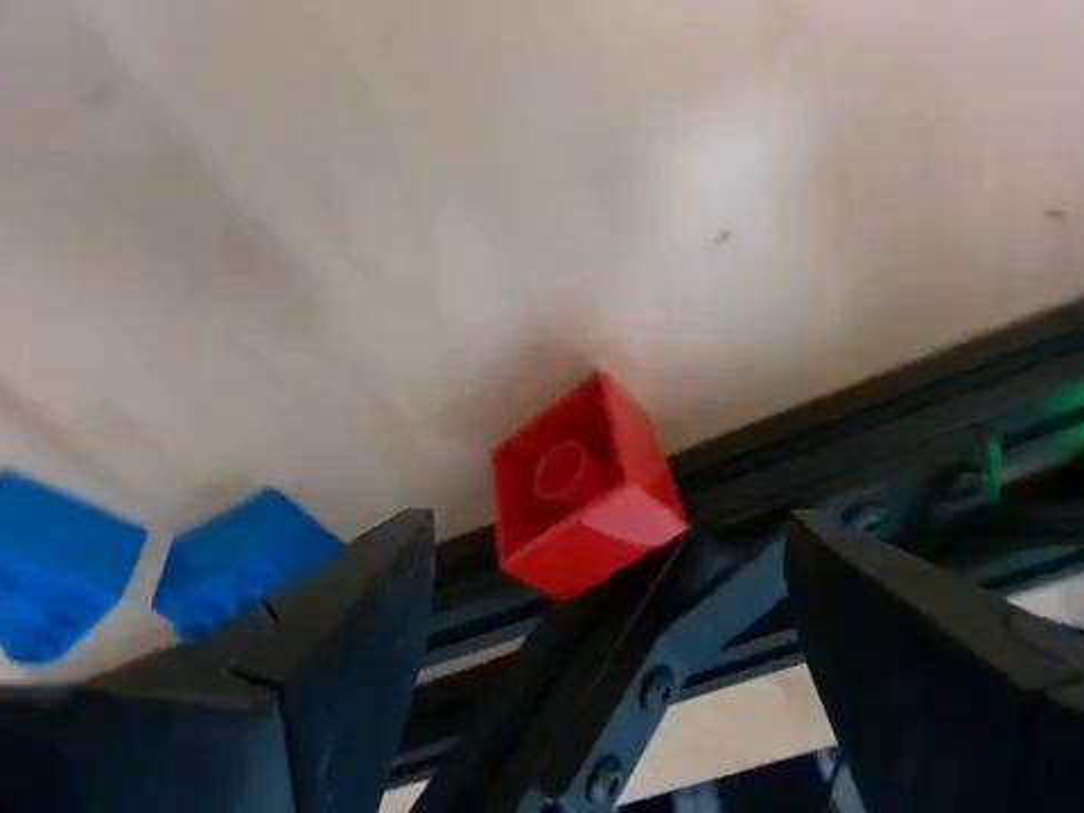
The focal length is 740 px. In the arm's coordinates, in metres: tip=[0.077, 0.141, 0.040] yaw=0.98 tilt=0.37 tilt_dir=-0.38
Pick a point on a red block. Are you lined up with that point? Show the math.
Red block: at (590, 504)
Going straight down, the gripper lands at: (576, 349)
Offset right in the picture ≈ 0.000 m
Offset up in the picture ≈ -0.013 m
Picture right, in the arm's axes = (cos(yaw), sin(yaw)) = (cos(0.98), sin(0.98)) = (0.557, 0.830)
Picture up, in the arm's axes = (-sin(yaw), cos(yaw)) = (-0.830, 0.557)
Move = offset right × picture right + offset up × picture up = 0.000 × (0.557, 0.830) + (-0.013) × (-0.830, 0.557) = (0.011, -0.007) m
Target = tip + move = (0.077, 0.141) + (0.011, -0.007) = (0.088, 0.134) m
Length of the move = √(0.011² + (-0.007)²) = 0.013 m
Lined up (within 0.02 m)? 0.013 < 0.02, so yes
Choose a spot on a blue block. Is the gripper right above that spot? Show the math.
Blue block: at (23, 588)
Going straight down, the gripper lands at: (576, 349)
Offset right in the picture ≈ -0.111 m
Offset up in the picture ≈ -0.036 m
Picture right, in the arm's axes = (cos(yaw), sin(yaw)) = (cos(0.98), sin(0.98)) = (0.557, 0.830)
Picture up, in the arm's axes = (-sin(yaw), cos(yaw)) = (-0.830, 0.557)
Move = offset right × picture right + offset up × picture up = -0.111 × (0.557, 0.830) + (-0.036) × (-0.830, 0.557) = (-0.032, -0.112) m
Target = tip + move = (0.077, 0.141) + (-0.032, -0.112) = (0.045, 0.029) m
Length of the move = √((-0.032)² + (-0.112)²) = 0.116 m
Lined up (within 0.02 m)? 0.116 ≥ 0.02, so no
